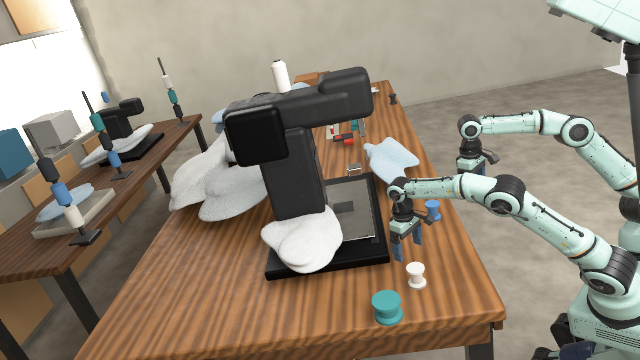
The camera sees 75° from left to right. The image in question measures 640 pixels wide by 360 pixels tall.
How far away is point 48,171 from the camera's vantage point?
2.07 metres

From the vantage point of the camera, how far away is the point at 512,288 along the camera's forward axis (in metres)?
2.35

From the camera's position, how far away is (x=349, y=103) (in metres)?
1.56

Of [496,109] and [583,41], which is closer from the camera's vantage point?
[496,109]

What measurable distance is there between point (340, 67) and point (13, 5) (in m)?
3.39

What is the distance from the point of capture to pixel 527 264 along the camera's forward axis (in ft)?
8.19

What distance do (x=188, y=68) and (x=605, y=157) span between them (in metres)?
5.10

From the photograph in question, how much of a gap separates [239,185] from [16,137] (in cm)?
202.7

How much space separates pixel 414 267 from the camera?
1.40 m

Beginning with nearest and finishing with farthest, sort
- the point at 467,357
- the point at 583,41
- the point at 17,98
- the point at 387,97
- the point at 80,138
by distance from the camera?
1. the point at 467,357
2. the point at 387,97
3. the point at 80,138
4. the point at 17,98
5. the point at 583,41

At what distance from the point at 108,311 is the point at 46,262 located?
0.73 metres

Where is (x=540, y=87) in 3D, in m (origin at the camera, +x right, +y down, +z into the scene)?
(2.710, -1.137, 5.142)

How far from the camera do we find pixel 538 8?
16.414 ft

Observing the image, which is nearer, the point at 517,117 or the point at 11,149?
the point at 517,117

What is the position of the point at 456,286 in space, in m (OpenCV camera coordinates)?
(0.449, 0.350, 1.375)

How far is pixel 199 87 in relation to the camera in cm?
554.0

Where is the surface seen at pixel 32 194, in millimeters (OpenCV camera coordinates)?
(-2073, 105, 3016)

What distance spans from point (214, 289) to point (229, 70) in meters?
4.29

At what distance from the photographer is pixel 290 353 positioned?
1.36 metres

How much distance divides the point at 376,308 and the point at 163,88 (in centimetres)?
510.1

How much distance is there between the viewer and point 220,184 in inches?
84.03

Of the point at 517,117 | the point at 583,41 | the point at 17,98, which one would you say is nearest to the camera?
the point at 517,117

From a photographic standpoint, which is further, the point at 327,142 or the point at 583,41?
the point at 583,41
